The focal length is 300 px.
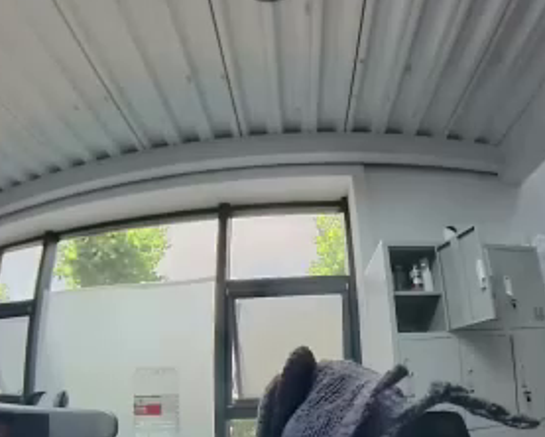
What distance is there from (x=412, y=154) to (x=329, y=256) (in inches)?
38.99

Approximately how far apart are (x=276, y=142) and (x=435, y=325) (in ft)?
5.391

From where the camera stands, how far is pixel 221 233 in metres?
2.350

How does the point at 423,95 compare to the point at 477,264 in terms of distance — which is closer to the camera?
the point at 477,264

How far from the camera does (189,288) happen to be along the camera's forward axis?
2.181m

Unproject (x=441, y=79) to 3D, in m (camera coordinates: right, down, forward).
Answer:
(1.063, -0.984, 1.891)

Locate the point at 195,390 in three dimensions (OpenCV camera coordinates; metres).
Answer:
(-0.555, 1.133, 1.778)

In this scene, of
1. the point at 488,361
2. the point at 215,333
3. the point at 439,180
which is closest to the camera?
the point at 488,361

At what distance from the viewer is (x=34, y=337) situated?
6.797 ft

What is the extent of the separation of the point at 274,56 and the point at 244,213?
3.813 feet

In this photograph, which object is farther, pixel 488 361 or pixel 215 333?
pixel 215 333

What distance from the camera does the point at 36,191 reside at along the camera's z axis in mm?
2361

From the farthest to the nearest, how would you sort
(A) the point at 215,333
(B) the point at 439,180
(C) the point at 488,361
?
(B) the point at 439,180, (A) the point at 215,333, (C) the point at 488,361

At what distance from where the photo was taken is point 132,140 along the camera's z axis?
2.334 meters

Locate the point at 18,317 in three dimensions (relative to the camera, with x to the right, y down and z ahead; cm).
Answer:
(-231.5, 68.7, 219.6)

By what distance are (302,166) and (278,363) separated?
1443 mm

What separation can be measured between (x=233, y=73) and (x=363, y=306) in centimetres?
167.3

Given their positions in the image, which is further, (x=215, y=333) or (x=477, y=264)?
(x=215, y=333)

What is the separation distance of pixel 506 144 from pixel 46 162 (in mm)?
3711

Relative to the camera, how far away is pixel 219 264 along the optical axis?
220.3cm

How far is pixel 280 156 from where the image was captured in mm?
2249

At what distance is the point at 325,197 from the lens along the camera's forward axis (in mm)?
2471

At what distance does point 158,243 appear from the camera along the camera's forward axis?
2.423 meters
